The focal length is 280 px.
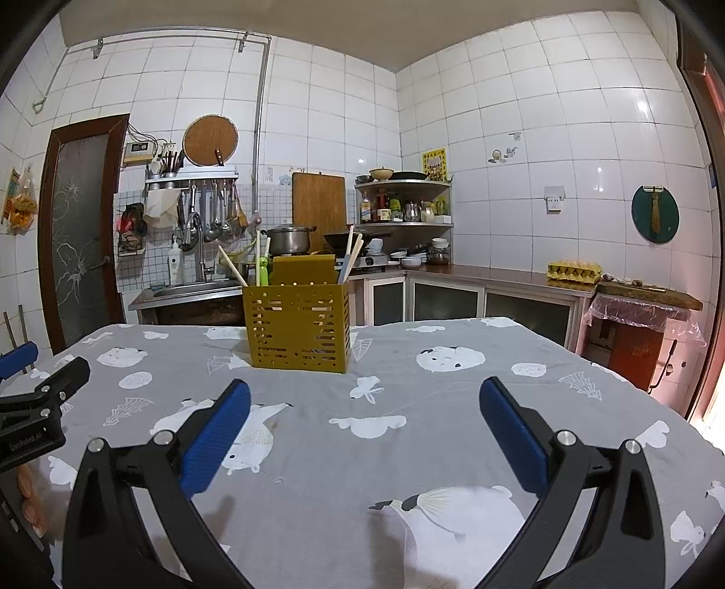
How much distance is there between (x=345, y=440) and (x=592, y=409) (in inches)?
11.30

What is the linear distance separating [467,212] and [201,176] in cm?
182.7

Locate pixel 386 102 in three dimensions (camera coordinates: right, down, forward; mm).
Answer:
(213, -1835, 2161)

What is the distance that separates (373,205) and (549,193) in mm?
1317

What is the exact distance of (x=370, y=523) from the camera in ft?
0.484

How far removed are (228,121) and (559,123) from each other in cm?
214.3

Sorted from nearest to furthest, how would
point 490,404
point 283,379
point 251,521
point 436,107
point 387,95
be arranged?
point 490,404
point 251,521
point 283,379
point 436,107
point 387,95

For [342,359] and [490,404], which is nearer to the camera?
[490,404]

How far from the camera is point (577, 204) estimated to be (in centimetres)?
125.8

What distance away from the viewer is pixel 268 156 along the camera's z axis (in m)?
1.642

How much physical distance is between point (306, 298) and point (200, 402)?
0.670 feet

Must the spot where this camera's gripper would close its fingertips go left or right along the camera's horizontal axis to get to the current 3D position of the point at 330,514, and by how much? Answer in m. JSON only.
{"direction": "left", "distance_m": 0.025}

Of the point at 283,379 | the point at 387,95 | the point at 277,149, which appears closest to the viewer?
the point at 283,379

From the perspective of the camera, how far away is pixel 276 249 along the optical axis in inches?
56.43

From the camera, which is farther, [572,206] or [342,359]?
[572,206]

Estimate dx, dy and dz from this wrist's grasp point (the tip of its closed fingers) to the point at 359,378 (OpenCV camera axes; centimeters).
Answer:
(-0.7, 7.5, 24.2)

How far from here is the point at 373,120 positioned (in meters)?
2.106

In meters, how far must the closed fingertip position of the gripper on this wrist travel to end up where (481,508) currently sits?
0.148

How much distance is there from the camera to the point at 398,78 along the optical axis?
2.151m

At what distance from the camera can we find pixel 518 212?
160.1 centimetres

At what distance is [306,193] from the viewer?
183.5 cm

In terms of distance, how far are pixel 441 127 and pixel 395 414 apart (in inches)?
91.89

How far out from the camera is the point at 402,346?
1.552ft

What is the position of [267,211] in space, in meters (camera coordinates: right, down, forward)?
(-0.636, -0.565, 1.706)

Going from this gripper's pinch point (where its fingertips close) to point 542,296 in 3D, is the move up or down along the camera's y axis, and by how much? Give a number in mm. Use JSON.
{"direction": "up", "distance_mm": 43}

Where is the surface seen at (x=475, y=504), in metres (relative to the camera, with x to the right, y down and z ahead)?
(0.083, 0.154, 0.153)

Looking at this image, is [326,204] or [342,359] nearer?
[342,359]
